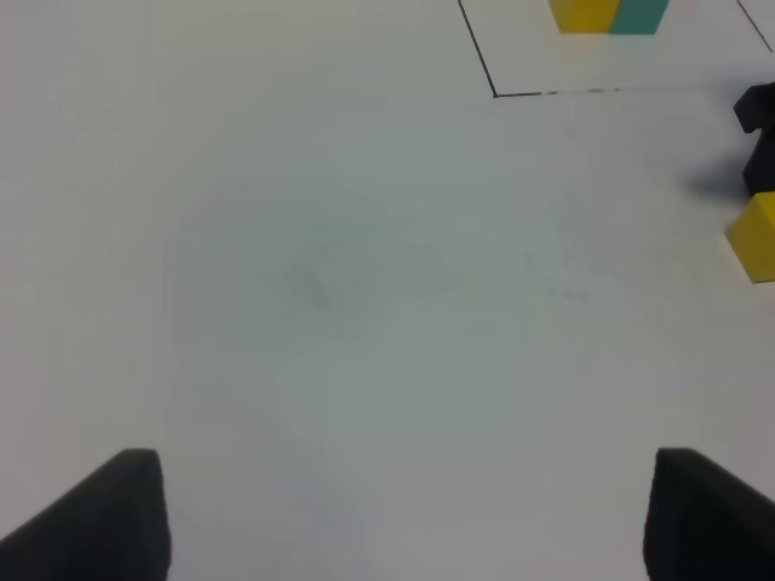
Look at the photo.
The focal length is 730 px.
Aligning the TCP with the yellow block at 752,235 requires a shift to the right.
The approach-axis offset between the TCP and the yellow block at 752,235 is 311 mm.
